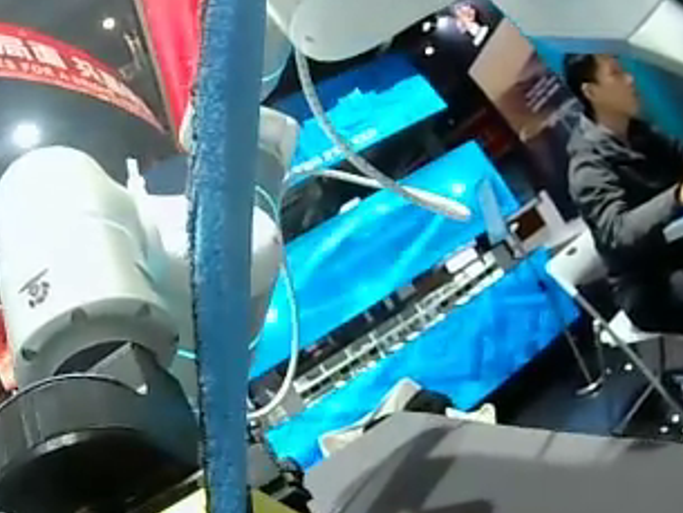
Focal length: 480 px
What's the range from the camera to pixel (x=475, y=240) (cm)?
About 262.5 cm.
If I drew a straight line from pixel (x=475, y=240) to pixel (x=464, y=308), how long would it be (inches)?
Roughly 16.3 in.
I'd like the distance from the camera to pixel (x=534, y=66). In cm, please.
Roughly 448.9 cm.
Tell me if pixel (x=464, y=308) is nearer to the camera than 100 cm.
No
